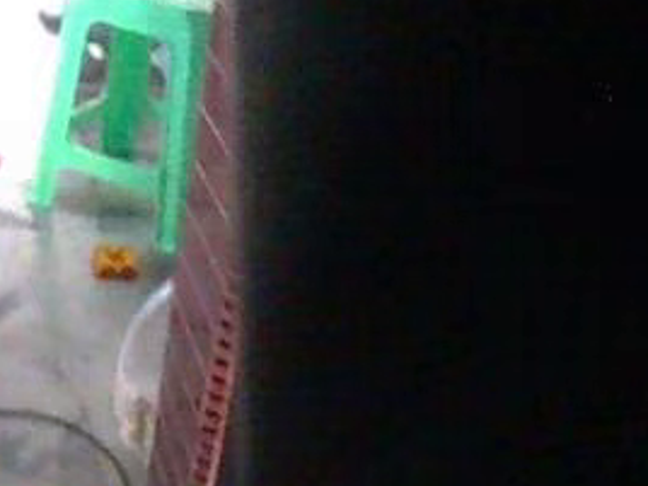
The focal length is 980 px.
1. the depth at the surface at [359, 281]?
About 5.1 centimetres
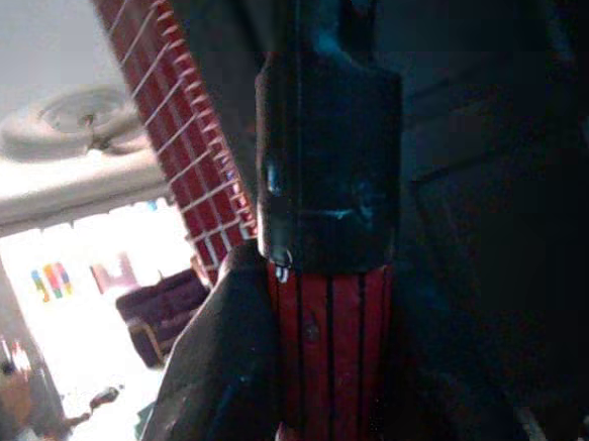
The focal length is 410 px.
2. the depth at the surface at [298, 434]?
About 7.2 centimetres
